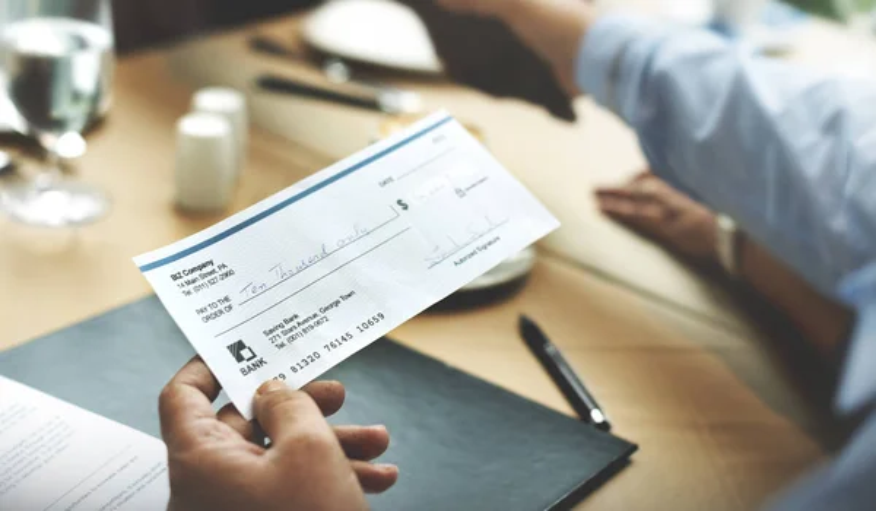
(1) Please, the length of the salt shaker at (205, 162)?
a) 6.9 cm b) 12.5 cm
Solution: a)
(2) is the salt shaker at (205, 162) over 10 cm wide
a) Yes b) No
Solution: b)
